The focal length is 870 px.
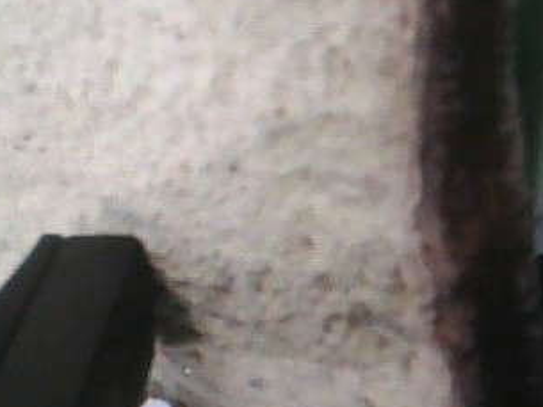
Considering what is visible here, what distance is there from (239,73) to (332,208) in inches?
0.68

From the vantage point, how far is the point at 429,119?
8.0 centimetres

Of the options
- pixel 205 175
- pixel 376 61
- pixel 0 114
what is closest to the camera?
pixel 376 61

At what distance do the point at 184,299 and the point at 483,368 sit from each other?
1.59 inches

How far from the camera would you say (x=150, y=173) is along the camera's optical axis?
0.353 ft

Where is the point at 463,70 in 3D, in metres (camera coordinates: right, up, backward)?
(0.018, 0.012, -0.079)

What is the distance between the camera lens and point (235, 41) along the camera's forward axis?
0.295 ft

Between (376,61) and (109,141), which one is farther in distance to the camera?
(109,141)

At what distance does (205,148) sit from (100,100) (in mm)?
17

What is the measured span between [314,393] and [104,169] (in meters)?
0.038

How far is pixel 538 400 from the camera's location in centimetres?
9.4

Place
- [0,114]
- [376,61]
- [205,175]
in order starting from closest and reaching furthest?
[376,61] < [205,175] < [0,114]

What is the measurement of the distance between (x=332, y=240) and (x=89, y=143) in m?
0.037

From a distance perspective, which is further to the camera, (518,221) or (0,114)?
(0,114)

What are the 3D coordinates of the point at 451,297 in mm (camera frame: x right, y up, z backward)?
(18, -9, -88)

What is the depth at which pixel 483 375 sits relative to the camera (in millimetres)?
91

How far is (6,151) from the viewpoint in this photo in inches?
5.06

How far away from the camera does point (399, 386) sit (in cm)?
9.7

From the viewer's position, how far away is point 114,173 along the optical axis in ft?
0.370

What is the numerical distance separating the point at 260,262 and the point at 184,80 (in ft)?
0.074

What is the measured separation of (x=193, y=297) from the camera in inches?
4.42

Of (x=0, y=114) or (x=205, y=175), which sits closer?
(x=205, y=175)

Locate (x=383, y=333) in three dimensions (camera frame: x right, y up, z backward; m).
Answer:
(0.012, -0.014, -0.095)
